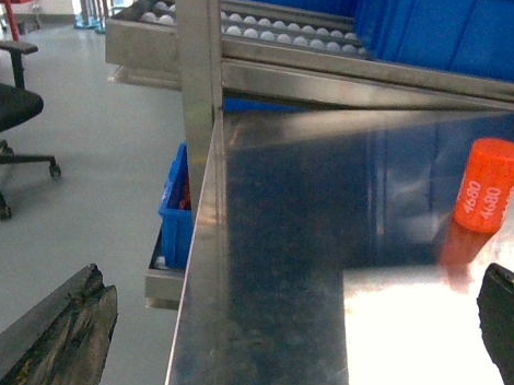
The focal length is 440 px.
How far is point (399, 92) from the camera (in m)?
0.733
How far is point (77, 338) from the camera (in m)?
0.083
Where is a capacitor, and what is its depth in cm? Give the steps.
Location: (488, 186)
Opposite edges: (472, 230), (503, 139)
Span in the image = √((503 − 472)² + (230 − 139)²) = 96 px
True span ≈ 9.3 cm
Depth = focal length × true span ÷ span in the image = 440 × 9.3 ÷ 96 = 42.6 cm
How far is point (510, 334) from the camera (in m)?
0.088
